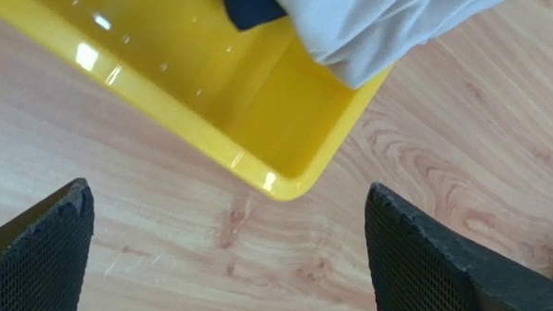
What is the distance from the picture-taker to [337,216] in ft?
1.378

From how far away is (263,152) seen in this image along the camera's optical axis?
0.308m

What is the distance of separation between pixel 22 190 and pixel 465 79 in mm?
316

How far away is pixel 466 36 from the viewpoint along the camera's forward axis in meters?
0.433

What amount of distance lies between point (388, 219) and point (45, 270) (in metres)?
0.068

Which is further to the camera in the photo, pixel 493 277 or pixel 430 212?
pixel 430 212

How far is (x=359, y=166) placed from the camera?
0.415 m

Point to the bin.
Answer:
(184,93)

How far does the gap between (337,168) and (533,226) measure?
0.290m

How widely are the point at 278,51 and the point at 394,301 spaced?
0.730 feet

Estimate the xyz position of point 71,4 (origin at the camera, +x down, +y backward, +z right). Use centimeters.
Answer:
(-6.6, -25.5, -8.9)

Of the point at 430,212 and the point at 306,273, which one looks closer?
the point at 306,273

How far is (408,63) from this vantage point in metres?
0.406

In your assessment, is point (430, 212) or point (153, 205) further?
point (430, 212)

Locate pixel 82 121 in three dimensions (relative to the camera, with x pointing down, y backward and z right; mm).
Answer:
(-16, -281, -92)

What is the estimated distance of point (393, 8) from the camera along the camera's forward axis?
25.9 cm

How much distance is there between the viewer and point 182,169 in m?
0.327

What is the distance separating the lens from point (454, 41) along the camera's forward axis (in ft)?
1.400
